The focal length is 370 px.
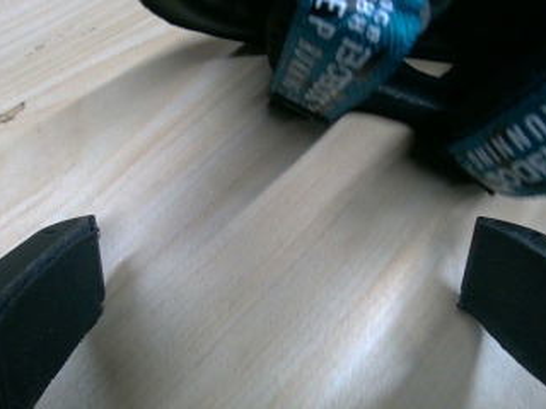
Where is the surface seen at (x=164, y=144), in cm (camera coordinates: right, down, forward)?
(-3.7, -2.0, 12.3)

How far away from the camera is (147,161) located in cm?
12.0

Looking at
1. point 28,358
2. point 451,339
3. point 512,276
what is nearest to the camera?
point 28,358

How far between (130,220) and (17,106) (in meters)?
0.065

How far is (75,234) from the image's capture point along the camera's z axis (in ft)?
0.241

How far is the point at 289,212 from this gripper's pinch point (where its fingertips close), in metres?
0.006

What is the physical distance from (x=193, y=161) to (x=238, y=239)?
0.102 feet

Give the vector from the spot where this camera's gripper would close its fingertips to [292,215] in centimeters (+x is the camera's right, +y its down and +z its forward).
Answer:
(0.4, -0.4, 0.0)

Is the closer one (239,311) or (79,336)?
(79,336)

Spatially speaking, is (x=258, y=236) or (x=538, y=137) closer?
(x=538, y=137)

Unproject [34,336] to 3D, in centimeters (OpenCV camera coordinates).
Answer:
(-3.9, 2.2, 5.8)

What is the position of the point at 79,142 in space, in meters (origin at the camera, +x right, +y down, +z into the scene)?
(-0.066, -0.021, 0.122)

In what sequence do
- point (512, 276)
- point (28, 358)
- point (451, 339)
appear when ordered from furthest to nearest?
point (451, 339) > point (512, 276) > point (28, 358)

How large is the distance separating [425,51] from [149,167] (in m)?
0.109

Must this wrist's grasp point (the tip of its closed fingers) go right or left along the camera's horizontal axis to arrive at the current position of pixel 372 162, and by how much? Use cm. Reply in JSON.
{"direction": "right", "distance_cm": 3.0}

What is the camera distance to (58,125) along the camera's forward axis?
0.124 m

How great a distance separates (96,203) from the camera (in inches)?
4.42

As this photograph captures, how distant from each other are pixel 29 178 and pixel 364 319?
112 millimetres

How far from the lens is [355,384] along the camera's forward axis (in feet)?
0.311

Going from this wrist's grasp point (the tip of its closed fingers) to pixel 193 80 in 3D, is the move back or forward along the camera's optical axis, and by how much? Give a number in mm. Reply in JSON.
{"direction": "forward", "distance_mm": 22}

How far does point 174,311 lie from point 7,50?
125 millimetres

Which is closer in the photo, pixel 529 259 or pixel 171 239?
pixel 529 259

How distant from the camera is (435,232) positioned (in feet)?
0.374

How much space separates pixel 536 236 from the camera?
0.255ft

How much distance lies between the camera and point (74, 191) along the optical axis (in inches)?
4.48

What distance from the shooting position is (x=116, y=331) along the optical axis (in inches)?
3.80

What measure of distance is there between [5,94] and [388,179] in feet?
0.455
